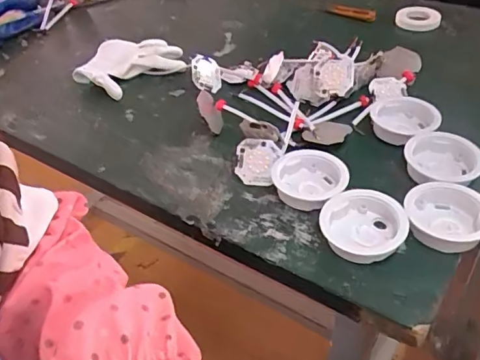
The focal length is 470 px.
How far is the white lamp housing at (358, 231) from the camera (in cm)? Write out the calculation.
Opposite edges: (319, 226), (409, 226)
True size ~ 7.9 cm
Apparent size = 409 - 319 = 90 px
Distance from the camera = focal length * true size / apparent size = 470 * 7.9 / 90 = 41.3 cm
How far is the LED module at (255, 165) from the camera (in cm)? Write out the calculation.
Opposite edges: (235, 154), (282, 154)
True size ~ 4.8 cm
Apparent size = 282 - 235 = 47 px
Distance from the camera = focal length * true size / apparent size = 470 * 4.8 / 47 = 48.0 cm
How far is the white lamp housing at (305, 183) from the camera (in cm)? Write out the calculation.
Opposite edges: (271, 178), (349, 178)
True size ~ 7.7 cm
Apparent size = 349 - 271 = 78 px
Distance from the camera = focal length * true size / apparent size = 470 * 7.7 / 78 = 46.4 cm
